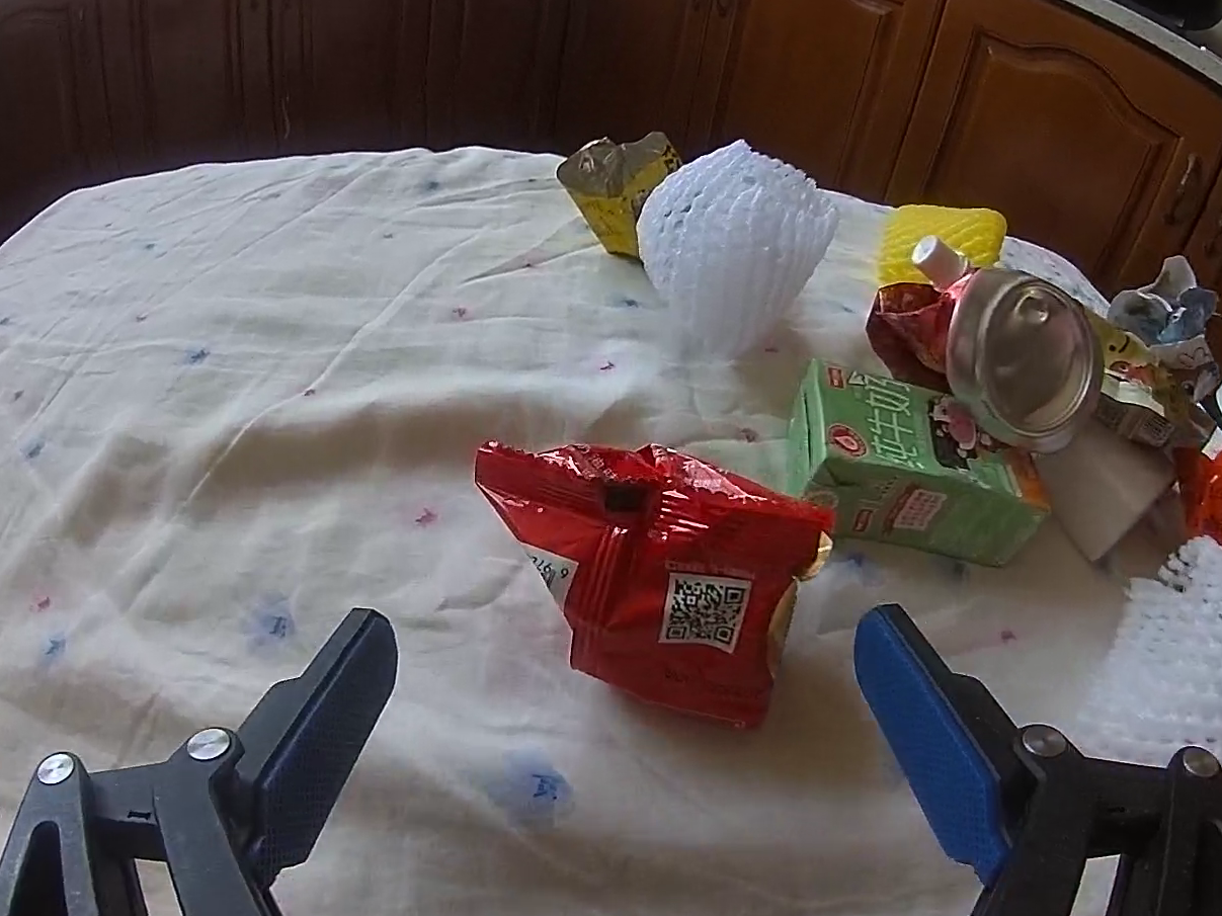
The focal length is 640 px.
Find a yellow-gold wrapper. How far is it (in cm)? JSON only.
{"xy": [620, 192], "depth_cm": 28.8}
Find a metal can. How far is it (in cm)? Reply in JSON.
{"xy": [1025, 354], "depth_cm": 16.7}
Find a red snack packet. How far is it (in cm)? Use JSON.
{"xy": [668, 570], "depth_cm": 12.3}
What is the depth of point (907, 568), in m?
0.189
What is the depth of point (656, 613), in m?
0.124
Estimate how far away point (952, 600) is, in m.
0.181
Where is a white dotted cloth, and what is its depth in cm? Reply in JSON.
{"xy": [215, 398], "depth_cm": 19.5}
